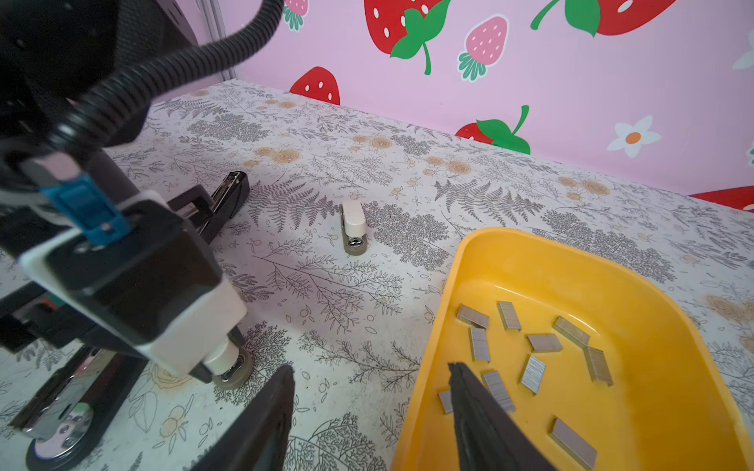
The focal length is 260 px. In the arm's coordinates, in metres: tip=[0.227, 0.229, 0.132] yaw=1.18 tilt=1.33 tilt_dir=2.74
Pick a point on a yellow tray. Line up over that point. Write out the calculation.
Yellow tray: pixel (663, 420)
Going straight down, the gripper lands at: (362, 460)
Error right in the picture: about 0.196 m
Error up in the picture: about 0.014 m
Picture right, in the arm's axes = (cos(yaw), sin(yaw)) = (cos(1.18), sin(1.18)) = (0.381, 0.925)
Picture up, in the arm's axes = (-sin(yaw), cos(yaw)) = (-0.925, 0.381)
Move = error right * picture right + error up * picture up = 0.196 * (0.381, 0.925) + 0.014 * (-0.925, 0.381) = (0.062, 0.187) m
Goal = tip + move = (0.227, 0.229) + (0.062, 0.187) = (0.289, 0.416) m
Distance to move = sqrt(0.062^2 + 0.187^2) = 0.197 m
Lined up before the move (within 0.02 m)? 0.197 >= 0.02, so no
